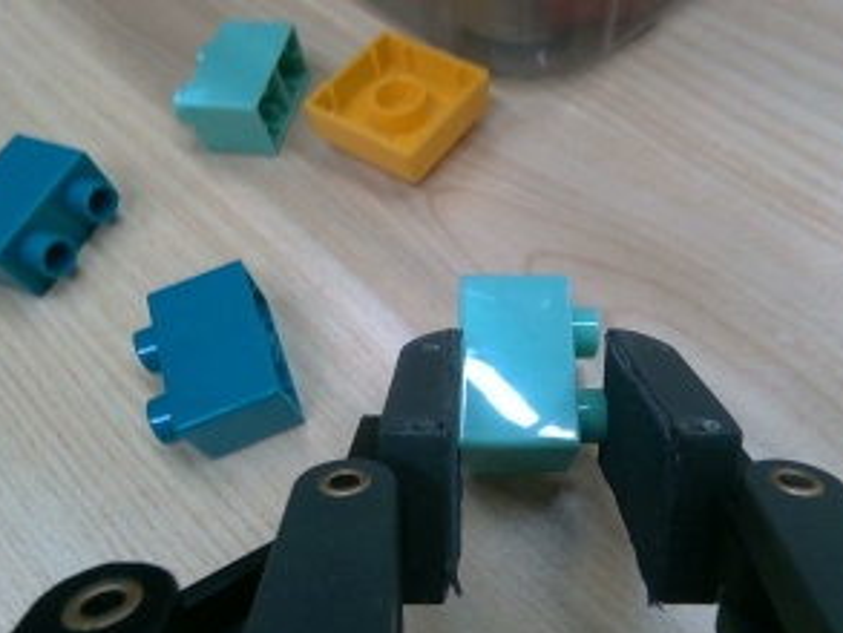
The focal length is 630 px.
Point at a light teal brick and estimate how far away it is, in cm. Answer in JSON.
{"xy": [516, 378], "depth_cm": 9.2}
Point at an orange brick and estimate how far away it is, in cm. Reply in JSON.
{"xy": [398, 102], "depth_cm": 15.2}
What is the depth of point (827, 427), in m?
0.116
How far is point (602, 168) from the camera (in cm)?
14.9
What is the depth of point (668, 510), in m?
0.071
